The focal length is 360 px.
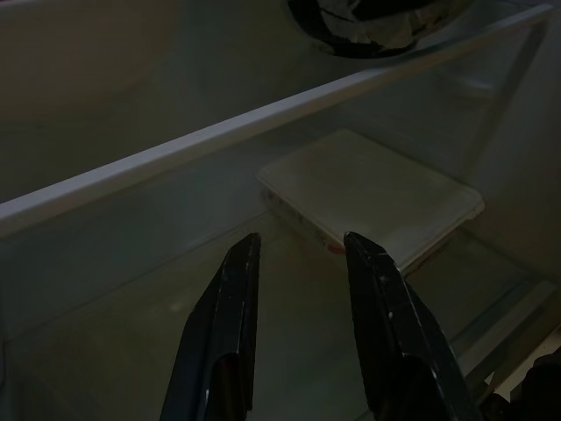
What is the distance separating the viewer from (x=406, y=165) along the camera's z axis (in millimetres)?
337

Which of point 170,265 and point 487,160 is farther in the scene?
point 170,265

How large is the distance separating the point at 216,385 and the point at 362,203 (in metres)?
0.259

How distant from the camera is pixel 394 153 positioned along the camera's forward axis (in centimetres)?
35.3

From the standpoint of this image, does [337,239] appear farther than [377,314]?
Yes

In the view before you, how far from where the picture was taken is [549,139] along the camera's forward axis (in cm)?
23.4

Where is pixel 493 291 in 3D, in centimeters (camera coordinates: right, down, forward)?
(16.6, 6.5, 28.1)

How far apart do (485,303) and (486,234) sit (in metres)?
0.058

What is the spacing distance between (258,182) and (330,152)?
0.275 ft

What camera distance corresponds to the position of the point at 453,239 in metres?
0.313

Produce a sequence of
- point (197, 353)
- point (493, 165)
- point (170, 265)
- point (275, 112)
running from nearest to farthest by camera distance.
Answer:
point (197, 353), point (275, 112), point (493, 165), point (170, 265)

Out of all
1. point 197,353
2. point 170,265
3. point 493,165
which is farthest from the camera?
point 170,265

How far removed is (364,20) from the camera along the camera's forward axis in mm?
140

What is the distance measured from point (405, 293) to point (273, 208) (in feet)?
0.977

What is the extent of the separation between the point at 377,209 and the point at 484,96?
114mm

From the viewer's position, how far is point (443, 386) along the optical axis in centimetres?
6.1

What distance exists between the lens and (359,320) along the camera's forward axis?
0.086 m

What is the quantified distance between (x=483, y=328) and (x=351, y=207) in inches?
5.28

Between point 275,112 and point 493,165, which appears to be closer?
point 275,112

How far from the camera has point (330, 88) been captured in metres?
0.143

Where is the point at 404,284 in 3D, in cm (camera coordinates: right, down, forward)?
(2.7, 1.6, 7.9)

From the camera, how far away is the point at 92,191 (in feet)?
0.353

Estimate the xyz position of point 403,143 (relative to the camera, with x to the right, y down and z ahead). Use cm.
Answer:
(11.4, -6.3, 34.0)
